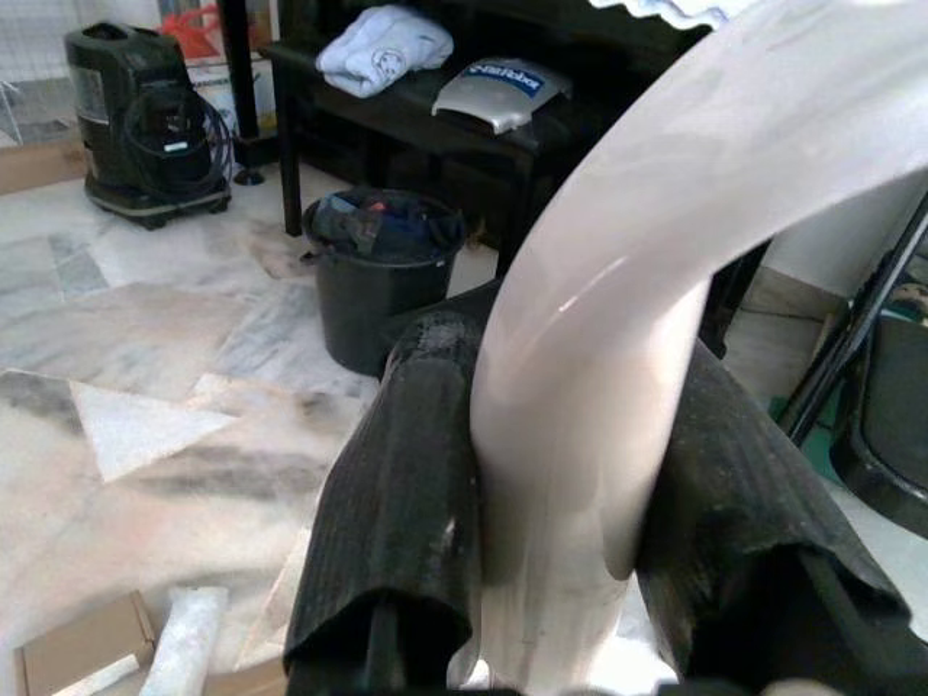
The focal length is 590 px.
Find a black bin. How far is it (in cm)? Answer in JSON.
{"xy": [374, 276], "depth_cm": 91.7}
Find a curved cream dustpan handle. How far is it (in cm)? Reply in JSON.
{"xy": [793, 112], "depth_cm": 6.4}
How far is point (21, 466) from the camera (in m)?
0.854
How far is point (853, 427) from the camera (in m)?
0.569
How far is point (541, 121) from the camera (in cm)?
94.4
